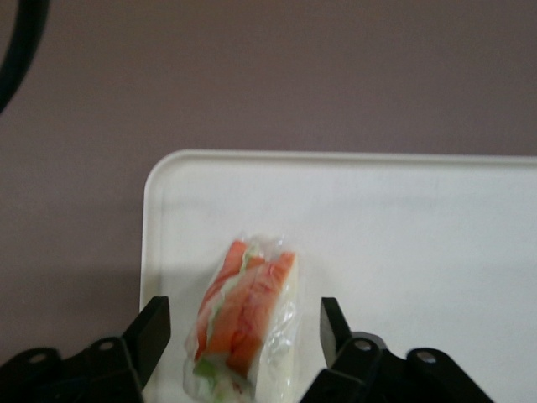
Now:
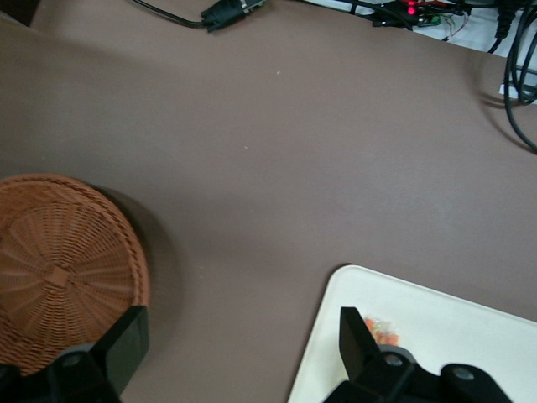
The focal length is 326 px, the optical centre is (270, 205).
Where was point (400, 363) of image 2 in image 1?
on the gripper
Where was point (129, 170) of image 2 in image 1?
out of view
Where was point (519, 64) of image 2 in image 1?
out of view
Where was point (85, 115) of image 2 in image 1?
out of view
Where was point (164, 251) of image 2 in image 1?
out of view
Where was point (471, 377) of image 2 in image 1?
on the gripper
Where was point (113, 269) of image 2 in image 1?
out of view
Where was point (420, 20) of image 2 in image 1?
out of view
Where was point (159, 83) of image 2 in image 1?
out of view
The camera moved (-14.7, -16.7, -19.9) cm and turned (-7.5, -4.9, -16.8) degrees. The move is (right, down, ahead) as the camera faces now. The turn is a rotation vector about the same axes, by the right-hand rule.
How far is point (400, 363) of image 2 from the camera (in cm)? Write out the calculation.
Match in image 1: it moves with the camera, so can't triangulate
Depth by eye ≈ 10.1 cm
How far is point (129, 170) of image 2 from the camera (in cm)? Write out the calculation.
Match in image 1: out of view, so can't triangulate
Depth by eye ≈ 46.9 cm
